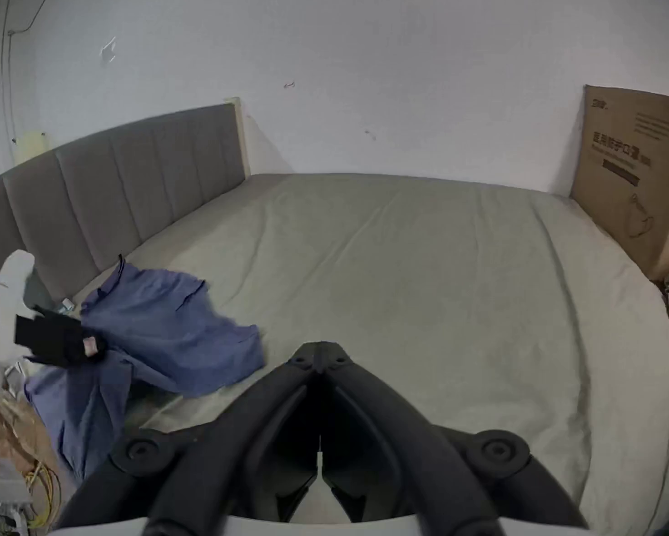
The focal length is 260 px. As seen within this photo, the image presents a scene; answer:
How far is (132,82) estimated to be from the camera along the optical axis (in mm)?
949

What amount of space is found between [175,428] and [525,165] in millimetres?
1261

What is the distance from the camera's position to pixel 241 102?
37.29 inches

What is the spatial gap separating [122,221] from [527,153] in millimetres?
1417

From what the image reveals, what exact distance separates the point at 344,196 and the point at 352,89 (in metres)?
0.450

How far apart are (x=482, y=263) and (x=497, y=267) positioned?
0.109ft

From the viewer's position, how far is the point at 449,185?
864 millimetres

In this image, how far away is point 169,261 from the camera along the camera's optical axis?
0.534m

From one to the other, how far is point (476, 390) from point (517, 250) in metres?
0.383

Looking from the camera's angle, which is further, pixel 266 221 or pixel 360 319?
pixel 266 221

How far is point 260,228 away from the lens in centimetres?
64.5

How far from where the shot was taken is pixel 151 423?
9.20 inches

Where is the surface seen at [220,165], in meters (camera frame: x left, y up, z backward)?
(0.456, 0.403, -0.911)

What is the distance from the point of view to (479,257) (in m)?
0.490

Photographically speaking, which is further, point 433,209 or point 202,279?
point 433,209

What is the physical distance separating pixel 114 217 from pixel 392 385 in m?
0.750

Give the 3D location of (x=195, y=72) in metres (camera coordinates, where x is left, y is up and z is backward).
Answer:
(0.674, 0.937, -0.880)

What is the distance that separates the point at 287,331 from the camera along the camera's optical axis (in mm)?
371

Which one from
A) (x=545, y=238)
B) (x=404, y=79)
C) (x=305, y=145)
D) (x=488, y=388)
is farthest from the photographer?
(x=305, y=145)

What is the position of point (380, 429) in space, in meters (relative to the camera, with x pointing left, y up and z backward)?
(-0.013, -0.045, -0.062)

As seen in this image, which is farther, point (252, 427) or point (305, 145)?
point (305, 145)

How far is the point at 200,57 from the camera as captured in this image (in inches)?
32.66

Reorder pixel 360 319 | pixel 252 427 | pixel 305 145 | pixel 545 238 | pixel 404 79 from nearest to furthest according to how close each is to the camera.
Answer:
pixel 252 427 < pixel 360 319 < pixel 545 238 < pixel 404 79 < pixel 305 145
